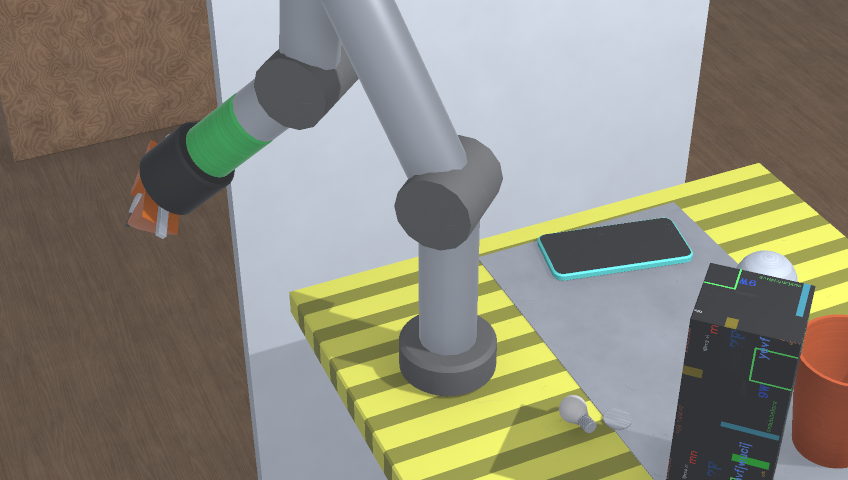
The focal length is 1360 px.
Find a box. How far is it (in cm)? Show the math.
Location: (738, 375)
Edges: (683, 370), (791, 393)
Apparent span = sqrt((791 - 683)^2 + (393 - 370)^2) = 110 px
Physical span ≈ 7.9 cm
Distance from the camera = focal length * physical span / apparent span = 1360 * 7.9 / 110 = 97.7 cm
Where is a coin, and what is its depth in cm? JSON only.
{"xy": [617, 418], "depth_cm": 116.6}
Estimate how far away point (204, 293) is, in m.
2.418
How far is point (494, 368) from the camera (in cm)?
120.9
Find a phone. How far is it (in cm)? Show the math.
Location: (614, 249)
Edges: (544, 258), (683, 239)
Apparent span = sqrt((683 - 544)^2 + (258 - 239)^2) = 140 px
Physical span ≈ 14.4 cm
Distance from the camera = focal length * physical span / apparent span = 1360 * 14.4 / 140 = 139.9 cm
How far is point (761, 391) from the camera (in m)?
0.992
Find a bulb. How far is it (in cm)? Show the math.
Location: (576, 413)
Edges: (563, 399), (593, 429)
Apparent span = sqrt((593 - 563)^2 + (429 - 399)^2) = 42 px
Physical span ≈ 3.6 cm
Distance from the camera = focal length * physical span / apparent span = 1360 * 3.6 / 42 = 116.6 cm
